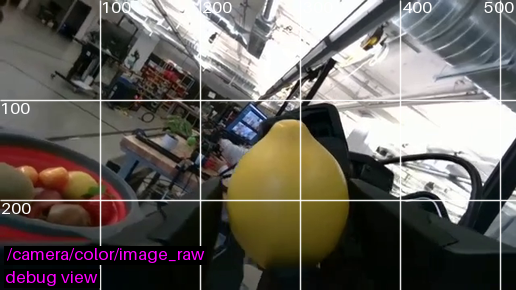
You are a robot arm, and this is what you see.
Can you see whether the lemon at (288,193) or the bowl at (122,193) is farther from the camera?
the bowl
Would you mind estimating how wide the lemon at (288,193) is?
45 millimeters
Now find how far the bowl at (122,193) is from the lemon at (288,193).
383 millimeters
